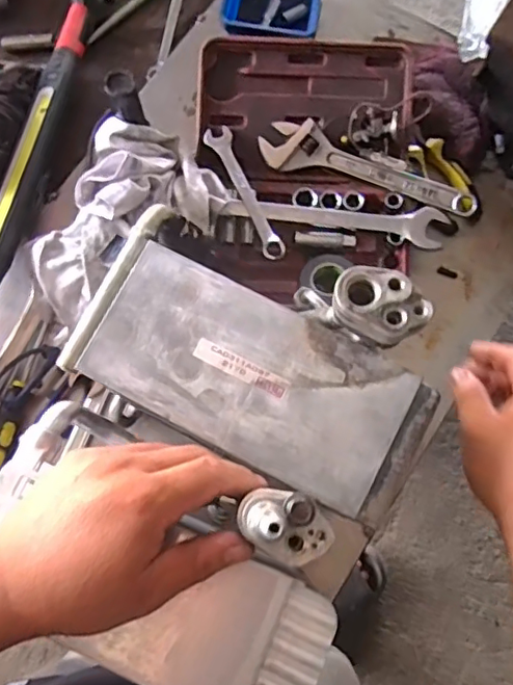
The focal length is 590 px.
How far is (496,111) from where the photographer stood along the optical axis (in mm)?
659

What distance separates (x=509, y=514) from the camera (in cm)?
38.7

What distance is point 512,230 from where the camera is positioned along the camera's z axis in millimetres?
669

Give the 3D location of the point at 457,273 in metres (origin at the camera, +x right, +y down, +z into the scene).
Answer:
(0.221, -0.075, 0.660)

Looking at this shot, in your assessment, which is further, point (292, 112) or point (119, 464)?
point (292, 112)

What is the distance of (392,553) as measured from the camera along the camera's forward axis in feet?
4.284

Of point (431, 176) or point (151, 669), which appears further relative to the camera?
point (431, 176)

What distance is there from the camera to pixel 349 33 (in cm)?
74.8

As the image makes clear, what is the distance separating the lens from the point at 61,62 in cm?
71.1

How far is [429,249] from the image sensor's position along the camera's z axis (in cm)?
63.5

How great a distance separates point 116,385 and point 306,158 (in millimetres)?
387

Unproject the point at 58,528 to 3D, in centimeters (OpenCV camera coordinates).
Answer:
(-10.3, 9.7, 30.7)

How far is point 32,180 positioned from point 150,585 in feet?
1.697

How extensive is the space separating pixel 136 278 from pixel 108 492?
0.151 m

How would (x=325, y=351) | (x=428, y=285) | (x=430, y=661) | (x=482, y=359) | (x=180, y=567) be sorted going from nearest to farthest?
1. (x=180, y=567)
2. (x=325, y=351)
3. (x=482, y=359)
4. (x=428, y=285)
5. (x=430, y=661)

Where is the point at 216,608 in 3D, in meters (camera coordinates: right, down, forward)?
(-0.024, 0.159, 0.351)

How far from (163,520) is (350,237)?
1.360 ft

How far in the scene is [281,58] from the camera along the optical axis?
26.44 inches

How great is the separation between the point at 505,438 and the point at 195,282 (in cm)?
23.3

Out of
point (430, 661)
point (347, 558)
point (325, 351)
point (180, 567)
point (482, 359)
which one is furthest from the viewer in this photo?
point (430, 661)

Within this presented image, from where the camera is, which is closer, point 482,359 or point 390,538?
point 482,359

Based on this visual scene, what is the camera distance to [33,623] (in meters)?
0.298

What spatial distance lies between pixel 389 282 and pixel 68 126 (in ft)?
1.785
